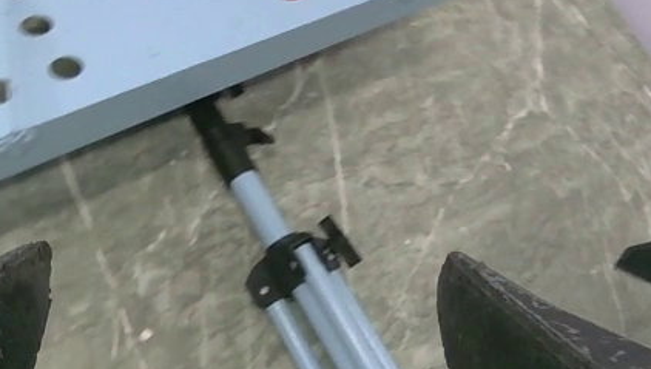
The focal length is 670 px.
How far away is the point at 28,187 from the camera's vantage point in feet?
1.338

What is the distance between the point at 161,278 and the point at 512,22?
43.5cm

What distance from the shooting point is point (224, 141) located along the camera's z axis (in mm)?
445

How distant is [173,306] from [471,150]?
28.4cm

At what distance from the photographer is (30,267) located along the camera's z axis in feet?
0.427

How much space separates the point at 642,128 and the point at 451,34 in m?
0.208

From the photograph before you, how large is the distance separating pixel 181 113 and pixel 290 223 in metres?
0.112

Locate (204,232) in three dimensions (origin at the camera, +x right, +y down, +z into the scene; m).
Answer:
(-0.081, 0.032, 0.440)

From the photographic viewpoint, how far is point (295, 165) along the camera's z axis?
0.491m

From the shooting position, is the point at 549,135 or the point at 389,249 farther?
the point at 549,135

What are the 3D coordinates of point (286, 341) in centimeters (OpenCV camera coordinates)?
(-2.5, 9.9, 41.8)

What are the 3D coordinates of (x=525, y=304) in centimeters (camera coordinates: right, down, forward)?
(3.2, 1.9, 11.0)

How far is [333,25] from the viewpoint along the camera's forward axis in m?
0.439

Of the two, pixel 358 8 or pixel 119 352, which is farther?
pixel 358 8

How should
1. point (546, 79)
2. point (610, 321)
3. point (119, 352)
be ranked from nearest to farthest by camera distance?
point (119, 352), point (610, 321), point (546, 79)

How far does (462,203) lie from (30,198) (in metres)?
0.319

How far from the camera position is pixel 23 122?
36.3 centimetres

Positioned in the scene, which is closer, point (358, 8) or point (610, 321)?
point (358, 8)

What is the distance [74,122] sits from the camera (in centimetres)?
34.0

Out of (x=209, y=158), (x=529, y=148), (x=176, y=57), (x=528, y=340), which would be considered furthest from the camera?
(x=529, y=148)

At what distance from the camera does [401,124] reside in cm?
54.8

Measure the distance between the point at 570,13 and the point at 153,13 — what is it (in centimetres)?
45.3

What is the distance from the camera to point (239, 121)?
19.28 inches
